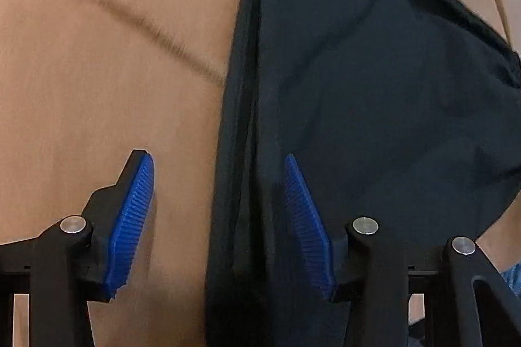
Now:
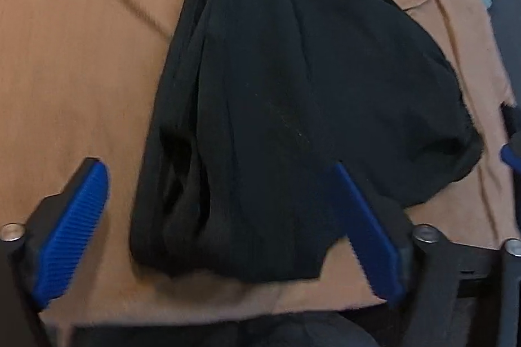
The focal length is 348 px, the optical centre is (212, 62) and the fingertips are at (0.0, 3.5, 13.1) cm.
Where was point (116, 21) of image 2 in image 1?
[158, 72]
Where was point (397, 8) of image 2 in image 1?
out of view
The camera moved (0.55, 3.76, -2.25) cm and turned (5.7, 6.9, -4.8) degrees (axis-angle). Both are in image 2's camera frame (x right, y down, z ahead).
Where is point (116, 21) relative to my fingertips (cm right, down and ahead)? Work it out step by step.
Match in image 1: (158, 72)
Lens distortion: small
Corrected for the turn = (158, 72) rotated by (-5.7, -6.9, 4.8) degrees = (111, 101)
Parallax in y = 101 − 21 = 80 px
Pixels from centre = 101 − 62 = 39 px
Depth = (focal length × move down − pixels from centre × move ahead) ÷ parallax = (348 × 3.76 − 39 × (-2.25)) ÷ 80 = (1308.48 − (-87.75)) ÷ 80 = 1396.23 ÷ 80 = 17.5 cm
Right of the camera ≈ -5.0 cm
Down from the camera ≈ -2.1 cm
Offset = (right, down, depth) − fingertips = (-5.0, -2.1, 17.5) − (0.0, 3.5, 13.1) = (-5.0, -5.6, 4.4) cm
Would closing now pinch that exact spot? no
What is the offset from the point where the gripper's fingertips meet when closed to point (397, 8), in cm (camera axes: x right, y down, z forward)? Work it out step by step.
Match in image 1: out of view, so can't triangulate
Depth by eye ≈ 30.0 cm
Right of the camera ≈ 18.0 cm
Down from the camera ≈ -5.3 cm
Offset = (right, down, depth) − fingertips = (18.0, -5.3, 30.0) − (0.0, 3.5, 13.1) = (18.0, -8.8, 16.9) cm
Would closing now pinch that exact spot? no
